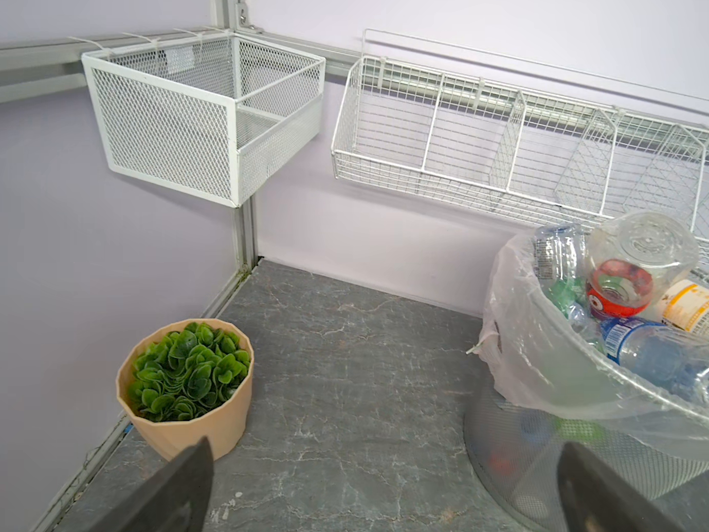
From the lens, the spot at (202, 215) is about 61.1 cm away.
The straight-line distance between the spot at (271, 231) and the spot at (329, 221) is 13.7 cm.
Looking through the camera, the spot at (361, 326) is about 64.9 cm away.
The range from the camera to the spot at (329, 221) is 70.2 cm.
Out of the spot at (271, 231) and the spot at (411, 414), closest to the camera is the spot at (411, 414).
